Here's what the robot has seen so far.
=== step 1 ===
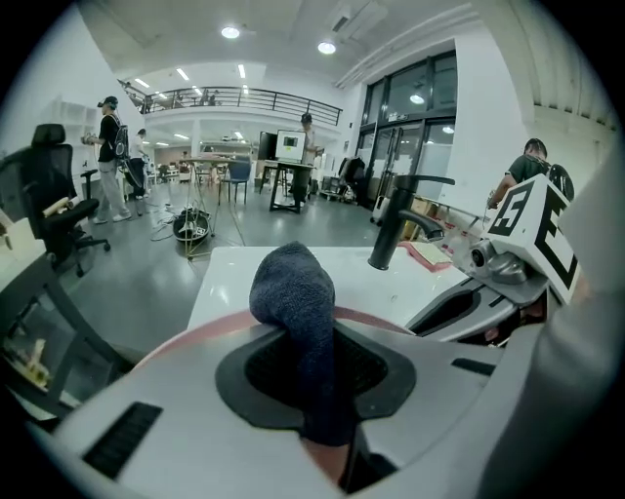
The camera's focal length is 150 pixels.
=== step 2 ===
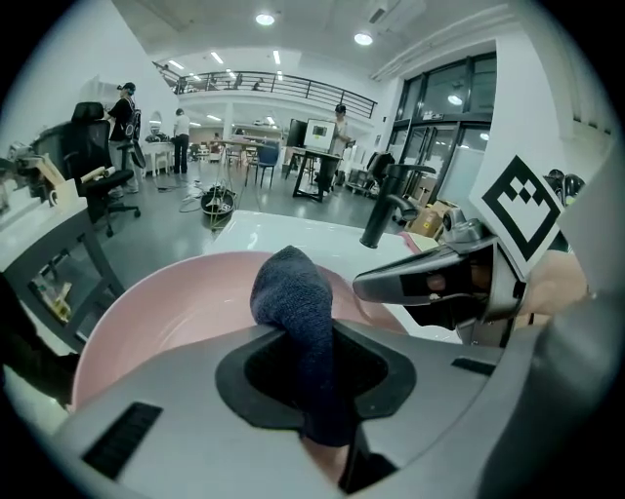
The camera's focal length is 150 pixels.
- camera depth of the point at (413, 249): 14.7 in
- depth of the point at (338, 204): 105.9 in
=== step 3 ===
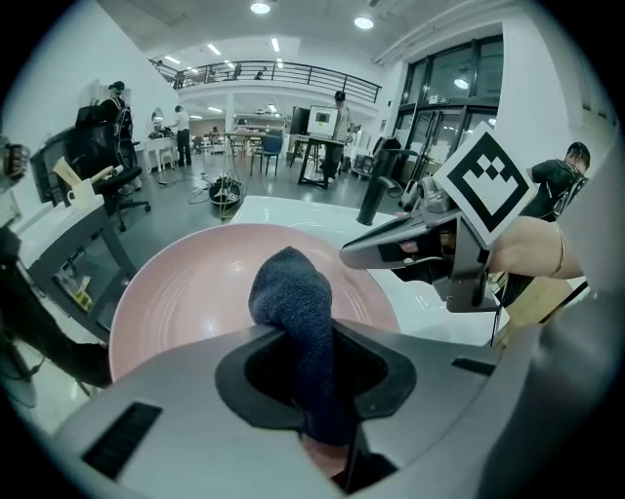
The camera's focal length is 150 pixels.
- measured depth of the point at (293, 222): 12.5 in
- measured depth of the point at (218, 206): 51.5 in
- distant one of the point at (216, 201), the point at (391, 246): The point at (216, 201)
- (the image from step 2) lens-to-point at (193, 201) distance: 56.2 in
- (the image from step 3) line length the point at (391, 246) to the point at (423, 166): 173.6 in
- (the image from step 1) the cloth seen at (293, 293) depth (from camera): 3.3 in
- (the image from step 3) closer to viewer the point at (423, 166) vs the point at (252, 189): The point at (252, 189)
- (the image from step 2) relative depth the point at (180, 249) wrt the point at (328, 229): 18.7 in
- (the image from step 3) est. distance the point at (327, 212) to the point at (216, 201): 49.3 in
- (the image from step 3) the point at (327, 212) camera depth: 15.0 in
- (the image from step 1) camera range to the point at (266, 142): 81.4 in
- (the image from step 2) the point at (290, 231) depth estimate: 12.0 in
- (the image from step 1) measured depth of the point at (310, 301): 3.1 in
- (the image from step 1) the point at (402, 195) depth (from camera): 9.0 in
